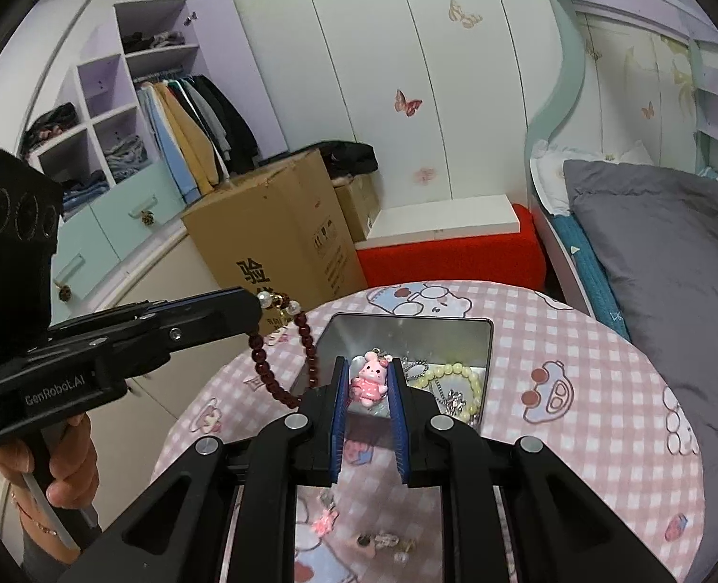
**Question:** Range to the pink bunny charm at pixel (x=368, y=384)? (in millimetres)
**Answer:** 119 millimetres.

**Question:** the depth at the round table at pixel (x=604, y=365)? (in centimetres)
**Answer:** 19.6 centimetres.

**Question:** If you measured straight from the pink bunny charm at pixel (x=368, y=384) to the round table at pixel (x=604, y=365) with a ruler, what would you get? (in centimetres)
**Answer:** 24.0 centimetres.

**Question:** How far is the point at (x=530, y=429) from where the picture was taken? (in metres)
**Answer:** 0.187 metres.

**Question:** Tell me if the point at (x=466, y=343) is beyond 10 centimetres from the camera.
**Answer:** Yes.

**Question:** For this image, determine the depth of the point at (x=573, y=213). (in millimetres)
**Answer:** 821 millimetres.

